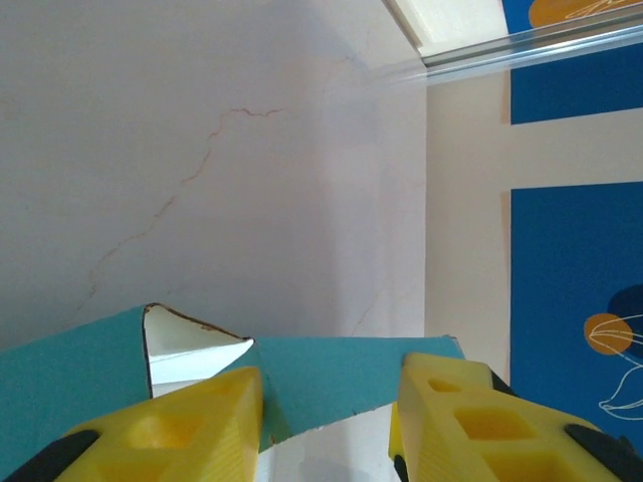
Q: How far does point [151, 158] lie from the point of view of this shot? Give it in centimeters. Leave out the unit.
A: 21.7
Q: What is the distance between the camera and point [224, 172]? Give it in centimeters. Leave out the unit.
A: 26.5
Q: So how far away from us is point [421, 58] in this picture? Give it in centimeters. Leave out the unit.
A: 69.9
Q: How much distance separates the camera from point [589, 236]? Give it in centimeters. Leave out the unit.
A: 60.6
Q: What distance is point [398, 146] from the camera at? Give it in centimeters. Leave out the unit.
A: 55.4
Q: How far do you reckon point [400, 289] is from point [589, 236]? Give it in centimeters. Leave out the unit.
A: 31.7
